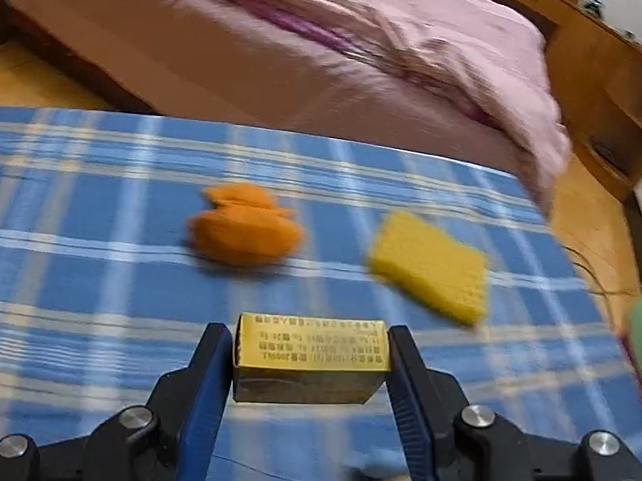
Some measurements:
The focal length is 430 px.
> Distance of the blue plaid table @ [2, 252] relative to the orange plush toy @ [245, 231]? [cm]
13.6
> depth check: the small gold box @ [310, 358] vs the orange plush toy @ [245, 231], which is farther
orange plush toy
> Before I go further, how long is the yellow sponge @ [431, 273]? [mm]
86
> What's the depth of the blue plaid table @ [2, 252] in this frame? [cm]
18.8
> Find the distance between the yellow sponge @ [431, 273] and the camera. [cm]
26.0
